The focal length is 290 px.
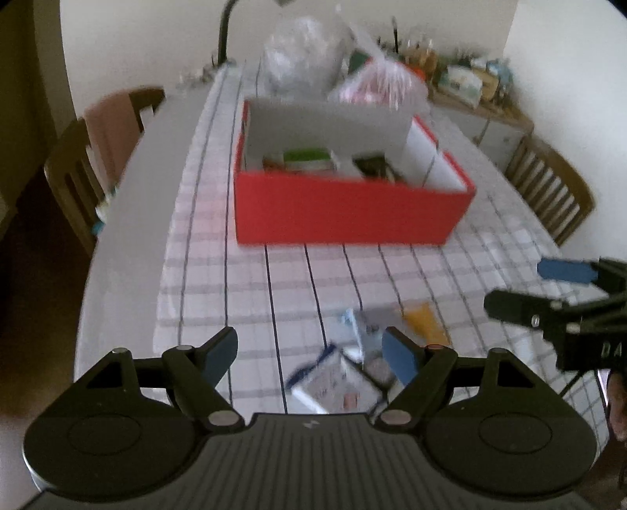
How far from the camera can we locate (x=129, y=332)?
25.1 cm

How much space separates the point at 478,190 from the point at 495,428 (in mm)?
553

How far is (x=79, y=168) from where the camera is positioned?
1.711 ft

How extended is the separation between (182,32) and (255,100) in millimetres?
705

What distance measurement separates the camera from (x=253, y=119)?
0.40 m

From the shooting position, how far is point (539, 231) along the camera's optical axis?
45.2cm

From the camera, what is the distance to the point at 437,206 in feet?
1.01

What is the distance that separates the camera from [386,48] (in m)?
0.64

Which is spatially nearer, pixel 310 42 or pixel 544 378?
pixel 544 378

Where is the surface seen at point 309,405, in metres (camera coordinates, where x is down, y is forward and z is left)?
(0.121, 0.225, 0.001)

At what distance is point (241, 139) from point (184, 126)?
0.31 metres

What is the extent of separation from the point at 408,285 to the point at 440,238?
0.289 feet

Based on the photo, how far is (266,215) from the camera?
0.30 m

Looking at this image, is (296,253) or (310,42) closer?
(296,253)

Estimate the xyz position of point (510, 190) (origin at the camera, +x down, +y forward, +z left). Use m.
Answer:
(-0.156, 0.530, -0.446)

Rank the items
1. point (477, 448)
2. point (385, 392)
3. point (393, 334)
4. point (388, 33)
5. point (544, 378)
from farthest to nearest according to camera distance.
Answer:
point (388, 33) → point (544, 378) → point (385, 392) → point (393, 334) → point (477, 448)

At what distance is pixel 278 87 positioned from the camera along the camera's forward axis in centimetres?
63.5

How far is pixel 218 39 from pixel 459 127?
2.925 ft

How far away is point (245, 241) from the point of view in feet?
1.07

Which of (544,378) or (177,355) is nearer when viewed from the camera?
(177,355)

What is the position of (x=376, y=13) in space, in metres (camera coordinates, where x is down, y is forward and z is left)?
(-0.900, 0.767, -0.239)

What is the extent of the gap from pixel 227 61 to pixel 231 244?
0.73 m

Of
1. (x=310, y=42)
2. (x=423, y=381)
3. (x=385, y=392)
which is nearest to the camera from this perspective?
(x=423, y=381)
